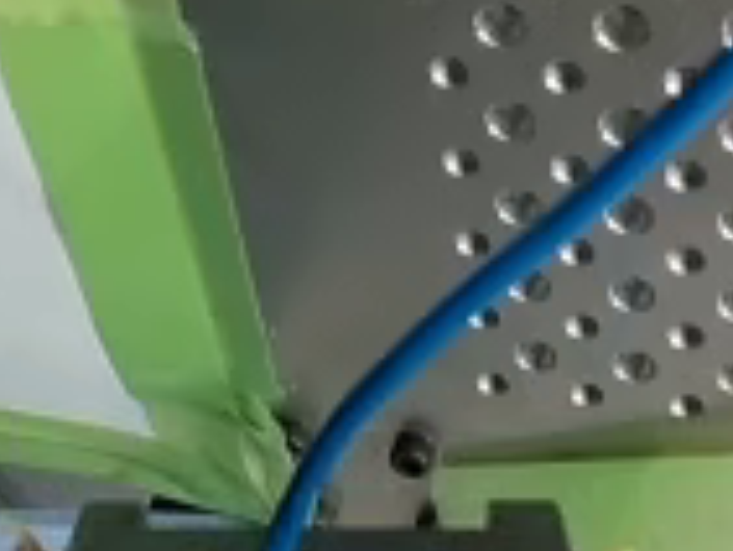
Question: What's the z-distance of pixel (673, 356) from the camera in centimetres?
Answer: 31.4 cm

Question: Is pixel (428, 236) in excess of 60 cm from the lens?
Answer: nope

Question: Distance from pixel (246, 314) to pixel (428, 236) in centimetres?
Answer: 5.4 cm

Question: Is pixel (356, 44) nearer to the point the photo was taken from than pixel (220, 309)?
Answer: yep

